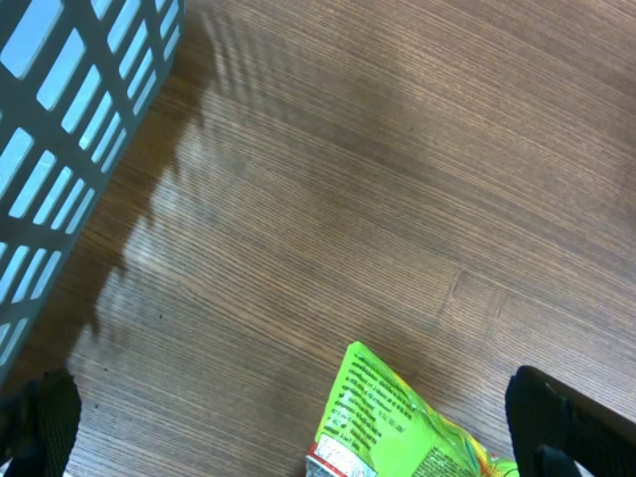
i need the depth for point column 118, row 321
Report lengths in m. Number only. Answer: 0.261
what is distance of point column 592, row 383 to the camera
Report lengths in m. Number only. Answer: 0.307
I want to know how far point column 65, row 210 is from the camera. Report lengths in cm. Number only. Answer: 19.4
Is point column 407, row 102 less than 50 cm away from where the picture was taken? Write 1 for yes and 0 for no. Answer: 1
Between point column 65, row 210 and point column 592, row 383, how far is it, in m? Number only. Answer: 0.349
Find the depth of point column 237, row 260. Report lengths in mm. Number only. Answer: 278
